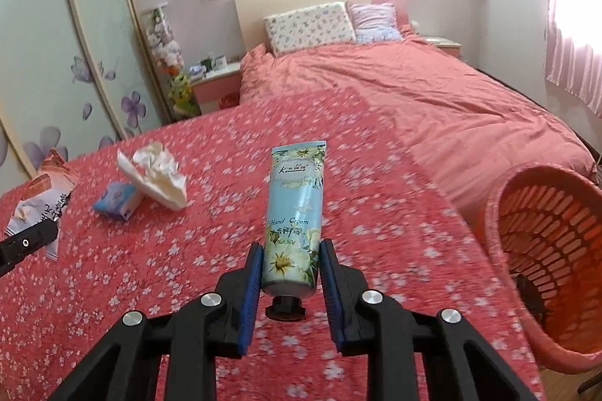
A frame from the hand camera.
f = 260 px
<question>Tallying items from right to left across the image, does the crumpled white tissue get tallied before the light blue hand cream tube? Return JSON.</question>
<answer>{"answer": "no"}</answer>
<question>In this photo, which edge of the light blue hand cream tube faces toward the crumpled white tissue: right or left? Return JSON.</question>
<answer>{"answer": "left"}</answer>
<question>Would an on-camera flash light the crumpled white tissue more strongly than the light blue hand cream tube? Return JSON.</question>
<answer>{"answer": "no"}</answer>
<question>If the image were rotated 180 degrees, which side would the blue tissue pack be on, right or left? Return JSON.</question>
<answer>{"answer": "right"}</answer>
